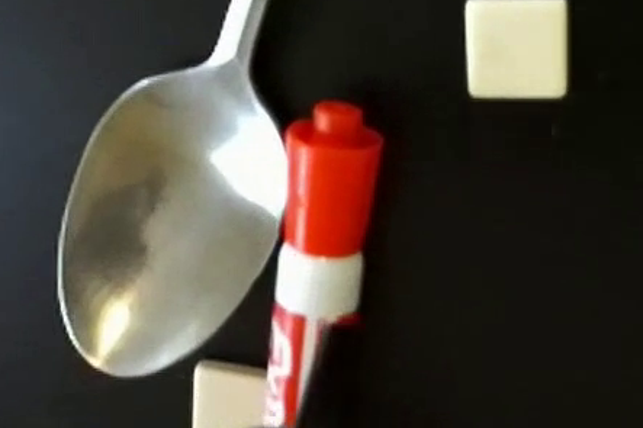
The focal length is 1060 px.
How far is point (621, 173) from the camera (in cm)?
20.6
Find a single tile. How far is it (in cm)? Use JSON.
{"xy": [517, 45], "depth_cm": 19.8}
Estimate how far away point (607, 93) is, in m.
0.20
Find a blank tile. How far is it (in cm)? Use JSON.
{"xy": [227, 399], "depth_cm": 23.5}
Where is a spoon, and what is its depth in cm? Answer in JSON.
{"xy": [161, 221], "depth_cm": 21.3}
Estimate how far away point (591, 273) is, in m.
0.21
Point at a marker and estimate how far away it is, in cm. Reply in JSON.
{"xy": [324, 206], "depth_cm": 20.1}
